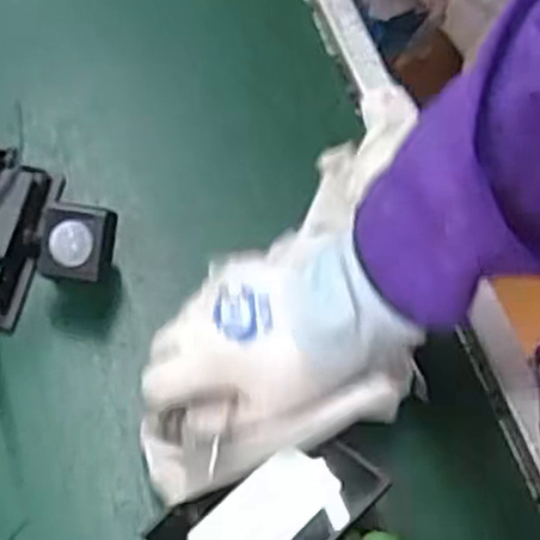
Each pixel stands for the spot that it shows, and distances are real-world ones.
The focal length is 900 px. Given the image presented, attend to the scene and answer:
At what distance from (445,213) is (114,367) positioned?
0.206m

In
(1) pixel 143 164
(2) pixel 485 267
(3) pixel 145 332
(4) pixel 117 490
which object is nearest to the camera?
(2) pixel 485 267

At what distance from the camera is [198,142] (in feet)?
1.971

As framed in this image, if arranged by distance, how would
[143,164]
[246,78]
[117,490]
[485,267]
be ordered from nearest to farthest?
[485,267]
[117,490]
[143,164]
[246,78]

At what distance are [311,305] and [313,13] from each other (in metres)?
0.288

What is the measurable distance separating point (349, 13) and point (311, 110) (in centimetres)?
7.6

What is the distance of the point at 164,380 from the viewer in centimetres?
45.6

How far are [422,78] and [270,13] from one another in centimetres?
55.9

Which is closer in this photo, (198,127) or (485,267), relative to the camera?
(485,267)

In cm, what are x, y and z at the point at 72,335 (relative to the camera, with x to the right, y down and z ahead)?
(-11.4, 3.7, 51.1)

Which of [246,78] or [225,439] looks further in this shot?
[246,78]

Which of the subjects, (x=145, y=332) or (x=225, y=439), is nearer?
(x=225, y=439)

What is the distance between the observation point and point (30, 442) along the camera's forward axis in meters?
0.487

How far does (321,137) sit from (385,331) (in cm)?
19.8

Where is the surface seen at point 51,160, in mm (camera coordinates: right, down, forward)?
(-137, -68, 566)

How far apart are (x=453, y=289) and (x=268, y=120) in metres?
0.233

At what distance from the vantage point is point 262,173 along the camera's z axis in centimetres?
58.5

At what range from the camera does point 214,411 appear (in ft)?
1.453

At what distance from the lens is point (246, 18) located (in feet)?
2.206

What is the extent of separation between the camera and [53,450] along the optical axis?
0.485 metres

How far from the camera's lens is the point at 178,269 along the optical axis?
544mm

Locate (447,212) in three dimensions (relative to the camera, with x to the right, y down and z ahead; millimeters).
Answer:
(79, -25, 416)

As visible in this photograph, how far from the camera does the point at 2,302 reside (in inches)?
19.82
